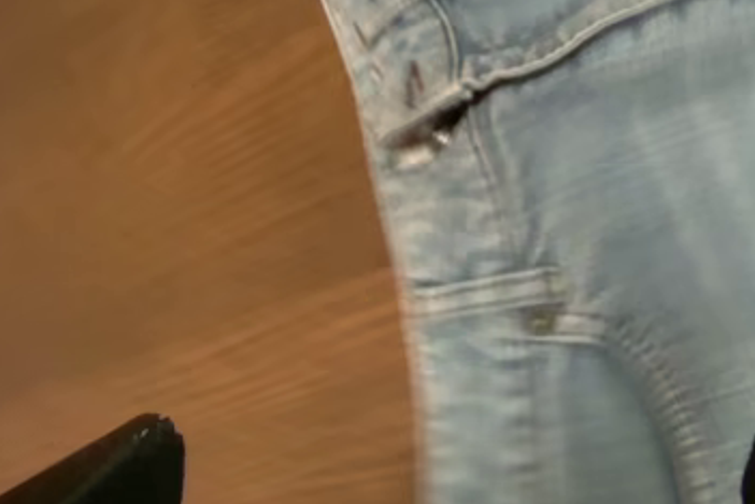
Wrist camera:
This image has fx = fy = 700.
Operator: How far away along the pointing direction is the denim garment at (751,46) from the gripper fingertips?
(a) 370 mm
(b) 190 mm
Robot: b
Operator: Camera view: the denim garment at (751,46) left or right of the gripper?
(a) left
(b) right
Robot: b
